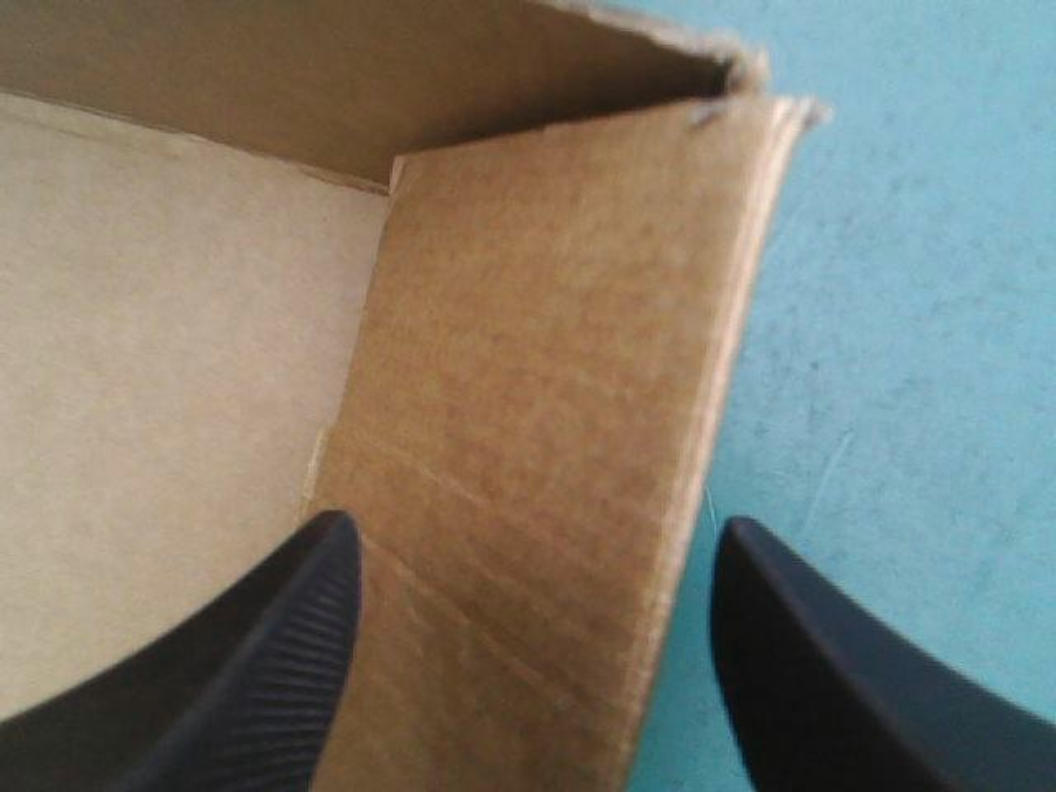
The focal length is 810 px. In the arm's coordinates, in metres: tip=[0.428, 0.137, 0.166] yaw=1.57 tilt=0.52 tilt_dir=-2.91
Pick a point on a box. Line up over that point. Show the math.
Box: at (507, 198)
Spot straight below the gripper: (534, 571)
Offset right in the picture ≈ -0.006 m
Offset up in the picture ≈ 0.059 m
Picture right, in the arm's axes = (cos(yaw), sin(yaw)) = (cos(1.57), sin(1.57)) = (0.001, 1.000)
Picture up, in the arm's axes = (-sin(yaw), cos(yaw)) = (-1.000, 0.001)
Move = offset right * picture right + offset up * picture up = -0.006 * (0.001, 1.000) + 0.059 * (-1.000, 0.001) = (-0.059, -0.006) m
Target = tip + move = (0.428, 0.137) + (-0.059, -0.006) = (0.369, 0.131) m
Distance to move = sqrt((-0.059)^2 + (-0.006)^2) = 0.059 m
Lined up already (within 0.02 m)? 0.059 >= 0.02, so no
